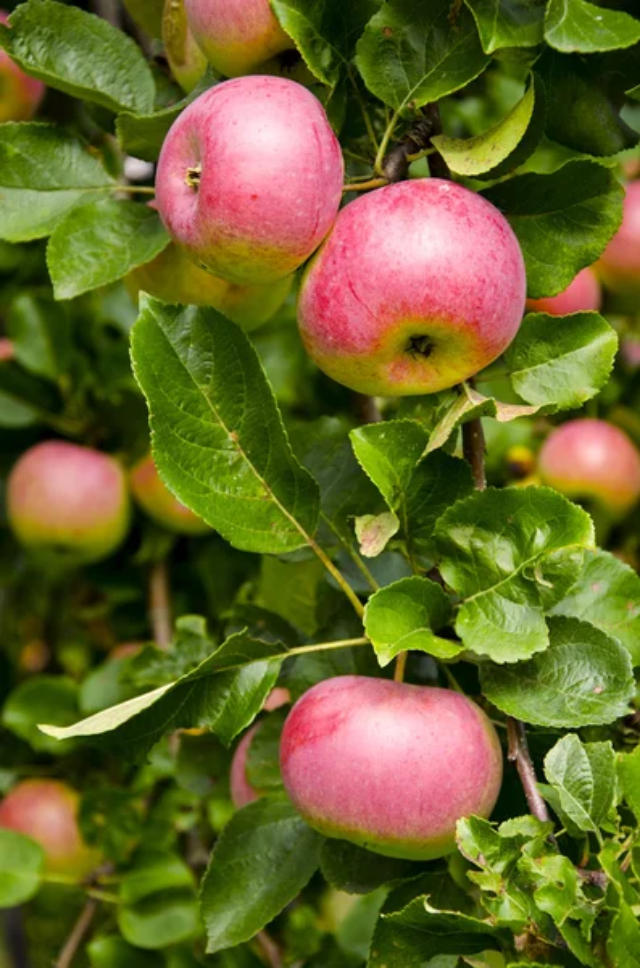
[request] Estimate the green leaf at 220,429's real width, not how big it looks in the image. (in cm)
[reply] 4.2
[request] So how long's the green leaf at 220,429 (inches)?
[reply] 3.7
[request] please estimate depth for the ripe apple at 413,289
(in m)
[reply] 0.557
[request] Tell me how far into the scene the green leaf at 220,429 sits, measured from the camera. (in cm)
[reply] 60.0
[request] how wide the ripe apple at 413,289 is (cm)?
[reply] 7.3
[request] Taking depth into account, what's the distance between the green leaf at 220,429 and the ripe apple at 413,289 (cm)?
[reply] 8.5
